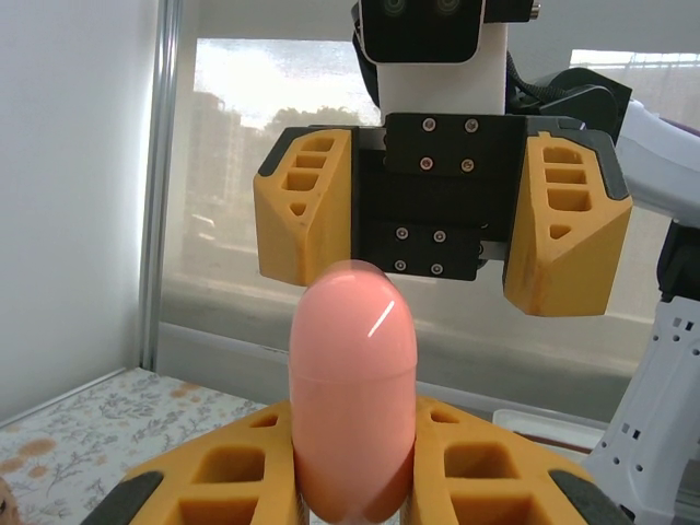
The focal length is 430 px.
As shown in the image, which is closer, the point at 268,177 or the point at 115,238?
the point at 268,177

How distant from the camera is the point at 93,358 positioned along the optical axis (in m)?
0.811

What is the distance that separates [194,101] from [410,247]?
2.687 feet

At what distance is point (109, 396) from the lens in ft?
2.389

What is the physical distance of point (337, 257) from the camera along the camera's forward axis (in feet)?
0.487

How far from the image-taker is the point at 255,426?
77mm

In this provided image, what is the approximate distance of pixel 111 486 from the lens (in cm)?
52.4

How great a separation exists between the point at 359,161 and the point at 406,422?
126 millimetres

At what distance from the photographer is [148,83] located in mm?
819

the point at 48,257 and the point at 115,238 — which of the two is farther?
the point at 115,238

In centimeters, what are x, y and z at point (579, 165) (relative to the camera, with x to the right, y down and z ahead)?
(6.9, -2.9, 12.6)

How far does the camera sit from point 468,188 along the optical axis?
0.172 meters

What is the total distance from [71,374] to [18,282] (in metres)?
0.211

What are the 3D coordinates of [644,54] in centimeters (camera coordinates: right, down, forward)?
(47.6, -33.1, 67.7)

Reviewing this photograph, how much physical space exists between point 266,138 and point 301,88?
0.116m

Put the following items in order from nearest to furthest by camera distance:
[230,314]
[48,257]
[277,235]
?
1. [277,235]
2. [48,257]
3. [230,314]

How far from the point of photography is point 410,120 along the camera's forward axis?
0.165 m

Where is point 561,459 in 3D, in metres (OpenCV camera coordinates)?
(0.032, 0.029, 0.064)

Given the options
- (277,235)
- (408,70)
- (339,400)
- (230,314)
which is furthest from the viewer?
(230,314)

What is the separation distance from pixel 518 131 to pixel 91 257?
0.804m

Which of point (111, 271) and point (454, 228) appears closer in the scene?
point (454, 228)

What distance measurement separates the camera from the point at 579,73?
0.806 feet
